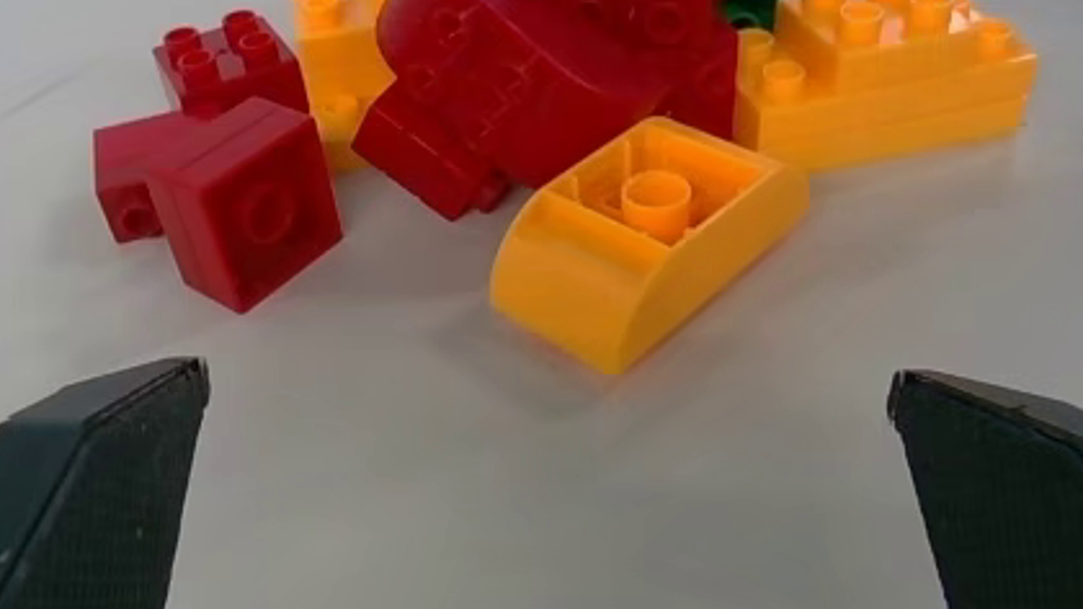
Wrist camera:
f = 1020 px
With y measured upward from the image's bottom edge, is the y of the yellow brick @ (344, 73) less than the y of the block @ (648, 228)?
No.

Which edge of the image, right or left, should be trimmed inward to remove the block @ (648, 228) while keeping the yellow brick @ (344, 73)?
Right.

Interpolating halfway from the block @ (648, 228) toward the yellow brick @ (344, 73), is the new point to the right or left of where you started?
Left.

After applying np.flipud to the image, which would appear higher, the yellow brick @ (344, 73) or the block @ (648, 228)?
The block.

